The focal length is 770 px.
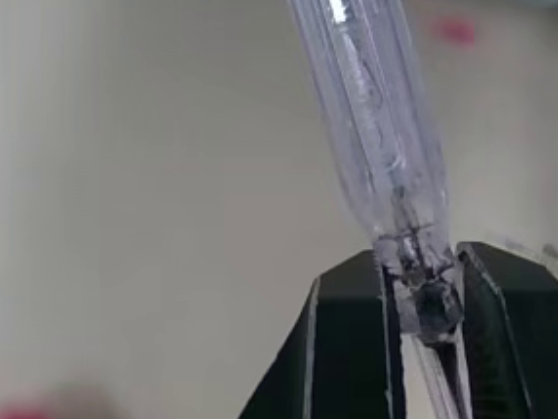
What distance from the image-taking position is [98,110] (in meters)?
0.16

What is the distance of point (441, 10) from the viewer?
0.16 m

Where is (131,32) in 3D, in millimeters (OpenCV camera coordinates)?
(-30, -36, 161)

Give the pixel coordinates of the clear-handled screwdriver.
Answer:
[340, 32]

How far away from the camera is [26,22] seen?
0.16 meters

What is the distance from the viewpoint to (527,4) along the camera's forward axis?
158 mm

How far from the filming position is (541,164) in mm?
158

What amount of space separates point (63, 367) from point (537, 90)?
11.4cm

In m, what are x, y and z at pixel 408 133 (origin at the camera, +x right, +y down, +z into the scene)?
(0.016, -0.009, 0.093)

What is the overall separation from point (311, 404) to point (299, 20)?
50 mm

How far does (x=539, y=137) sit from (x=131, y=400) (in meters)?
0.10

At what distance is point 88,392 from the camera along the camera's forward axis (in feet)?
0.52

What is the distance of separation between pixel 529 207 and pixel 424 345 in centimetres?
8.1

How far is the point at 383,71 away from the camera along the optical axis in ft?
0.31

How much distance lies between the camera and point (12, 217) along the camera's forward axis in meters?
0.16
